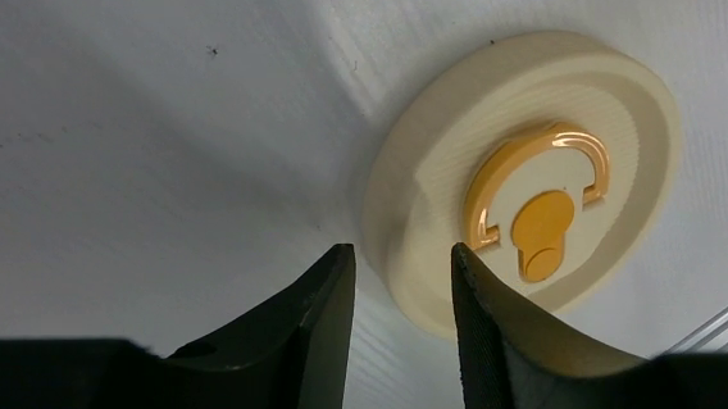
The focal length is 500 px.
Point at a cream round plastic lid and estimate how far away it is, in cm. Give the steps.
Pixel: (536, 153)
Edge pixels: (397, 302), (638, 61)
Size in pixels = sqrt((638 - 397)^2 + (302 - 61)^2) = 341 px
Physical size ≈ 10.6 cm
Depth = focal length * physical size / size in pixels = 500 * 10.6 / 341 = 15.5 cm
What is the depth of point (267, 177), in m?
0.14
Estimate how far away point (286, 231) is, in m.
0.16
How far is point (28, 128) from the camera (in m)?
0.12
